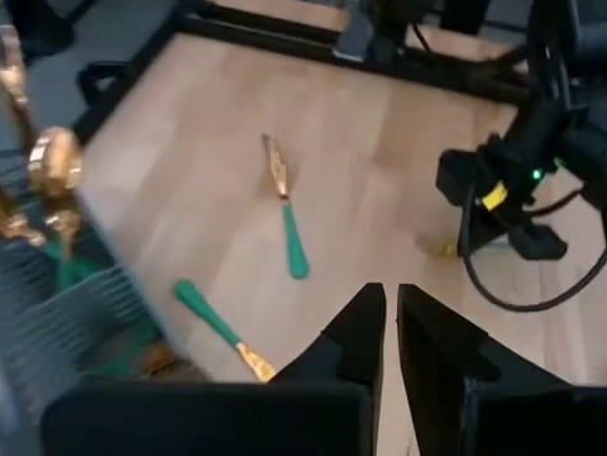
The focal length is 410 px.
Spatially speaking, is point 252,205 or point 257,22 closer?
point 252,205

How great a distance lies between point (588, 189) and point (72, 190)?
441mm

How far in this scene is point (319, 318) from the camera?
44.6cm

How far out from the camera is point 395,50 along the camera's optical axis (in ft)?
2.150

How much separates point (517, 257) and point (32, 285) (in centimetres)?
53.2

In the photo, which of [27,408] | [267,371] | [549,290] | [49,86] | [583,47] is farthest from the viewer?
[49,86]

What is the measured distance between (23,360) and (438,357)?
32.0 centimetres

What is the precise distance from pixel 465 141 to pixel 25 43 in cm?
225.6

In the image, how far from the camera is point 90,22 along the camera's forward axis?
7.304ft

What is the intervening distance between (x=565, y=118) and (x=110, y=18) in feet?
8.164

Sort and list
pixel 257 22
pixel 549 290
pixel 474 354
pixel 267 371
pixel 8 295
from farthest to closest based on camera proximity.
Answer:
pixel 257 22, pixel 549 290, pixel 267 371, pixel 8 295, pixel 474 354

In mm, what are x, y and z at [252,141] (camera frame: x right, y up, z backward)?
(-71, 123, -593)

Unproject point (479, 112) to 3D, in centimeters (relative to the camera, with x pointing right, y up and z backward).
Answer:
(28.8, 18.9, -64.6)

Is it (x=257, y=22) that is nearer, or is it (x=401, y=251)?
(x=401, y=251)

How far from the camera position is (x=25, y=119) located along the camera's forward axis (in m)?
0.363

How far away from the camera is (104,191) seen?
53.7cm

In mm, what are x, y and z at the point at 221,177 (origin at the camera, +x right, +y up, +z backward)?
(-106, 66, -553)

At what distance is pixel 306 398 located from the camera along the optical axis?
35mm

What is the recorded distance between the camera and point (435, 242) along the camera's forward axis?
1.652ft

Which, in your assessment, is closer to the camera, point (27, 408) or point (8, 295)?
point (27, 408)

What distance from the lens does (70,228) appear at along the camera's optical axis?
36.8 cm

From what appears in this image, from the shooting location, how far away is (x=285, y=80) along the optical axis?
671mm

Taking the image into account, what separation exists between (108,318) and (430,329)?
0.376 m
